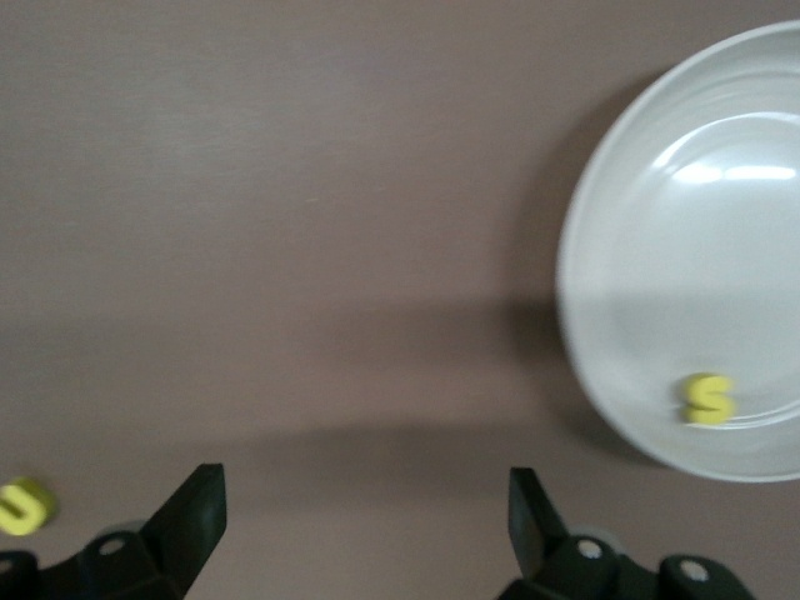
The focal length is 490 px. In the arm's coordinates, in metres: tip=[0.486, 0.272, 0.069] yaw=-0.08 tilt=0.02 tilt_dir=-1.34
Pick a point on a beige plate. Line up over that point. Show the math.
Beige plate: at (588, 226)
Where the gripper would land: (379, 402)
Error right in the image ≈ 0.094 m
Error up in the image ≈ 0.085 m
Image right, in the arm's axes = (cos(yaw), sin(yaw)) = (cos(-0.08), sin(-0.08)) = (0.997, -0.080)
Image up, in the arm's axes = (-sin(yaw), cos(yaw)) = (0.080, 0.997)
Move = error right × image right + error up × image up = 0.094 × (0.997, -0.080) + 0.085 × (0.080, 0.997) = (0.101, 0.077) m
Target = tip + move = (0.486, 0.272) + (0.101, 0.077) = (0.587, 0.349) m
Distance to move = √(0.101² + 0.077²) = 0.127 m
Already lined up (within 0.02 m)? 0.127 ≥ 0.02, so no
